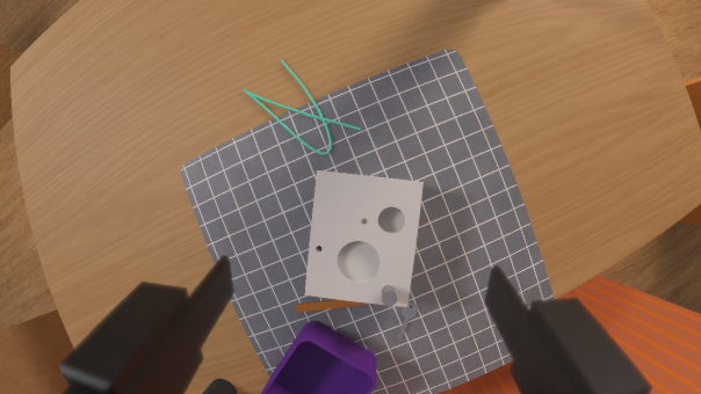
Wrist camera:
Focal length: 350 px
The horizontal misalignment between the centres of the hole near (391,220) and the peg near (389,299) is 8.1 centimeters.
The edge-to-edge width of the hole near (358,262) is 4.8 centimeters.
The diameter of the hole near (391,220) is 3.0 centimeters.
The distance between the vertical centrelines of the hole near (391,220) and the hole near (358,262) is 5.9 centimeters.
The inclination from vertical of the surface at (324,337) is 1°.
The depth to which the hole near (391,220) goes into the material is 1.6 centimeters.
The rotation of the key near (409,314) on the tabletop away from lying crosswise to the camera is 72°.
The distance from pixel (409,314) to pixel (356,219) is 15.6 centimeters.
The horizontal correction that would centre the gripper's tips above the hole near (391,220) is 2.4 centimeters.
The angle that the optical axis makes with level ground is 86°.
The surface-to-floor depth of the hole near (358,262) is 0.9 centimeters.
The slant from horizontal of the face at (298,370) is 0°.
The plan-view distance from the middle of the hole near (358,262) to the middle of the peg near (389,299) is 4.8 centimeters.
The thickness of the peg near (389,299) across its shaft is 1.7 centimeters.
